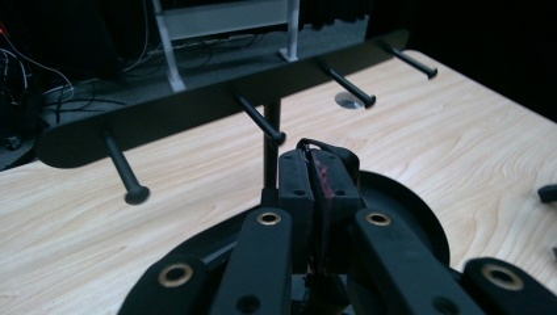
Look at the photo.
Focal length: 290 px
farther target (the spot at pixel 285,192, the spot at pixel 124,177):
the spot at pixel 124,177
the spot at pixel 361,117 depth from viewpoint:
44.8 cm
the spot at pixel 288,46 depth value:
178.0 cm
